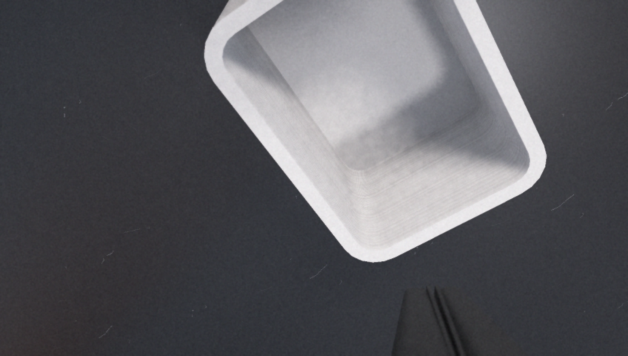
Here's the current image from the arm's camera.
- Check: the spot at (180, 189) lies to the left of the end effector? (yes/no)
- Yes
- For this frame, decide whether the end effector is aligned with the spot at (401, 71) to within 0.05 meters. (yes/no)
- Yes
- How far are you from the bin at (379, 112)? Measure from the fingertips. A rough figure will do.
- The gap is 0.15 meters.
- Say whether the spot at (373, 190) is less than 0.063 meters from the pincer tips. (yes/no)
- No
